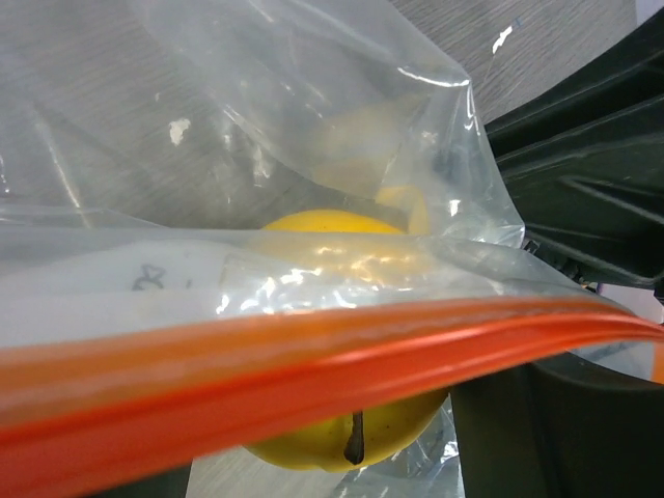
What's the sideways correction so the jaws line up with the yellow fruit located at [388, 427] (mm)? right by 14 mm
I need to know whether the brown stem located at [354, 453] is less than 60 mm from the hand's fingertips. no
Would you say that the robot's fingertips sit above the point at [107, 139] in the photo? no
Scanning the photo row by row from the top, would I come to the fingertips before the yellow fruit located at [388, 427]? yes
